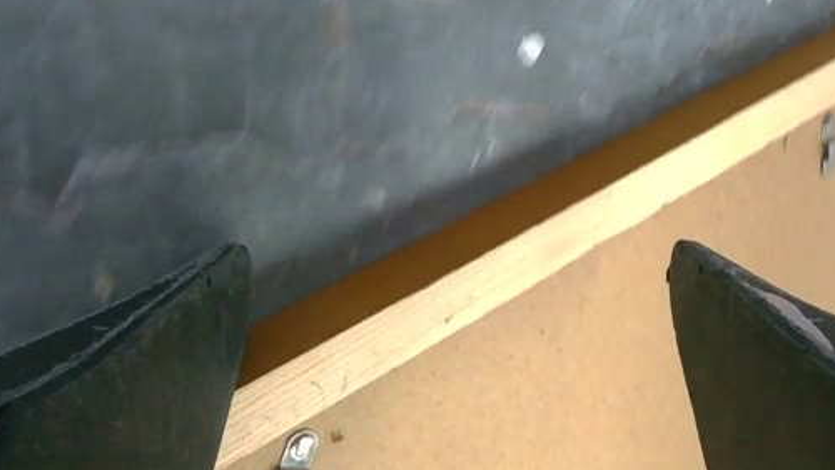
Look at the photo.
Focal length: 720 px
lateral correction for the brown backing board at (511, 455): right
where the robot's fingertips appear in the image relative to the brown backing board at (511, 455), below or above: above
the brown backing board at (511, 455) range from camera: 20 centimetres
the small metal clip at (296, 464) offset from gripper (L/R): left by 4 centimetres
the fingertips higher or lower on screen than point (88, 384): higher
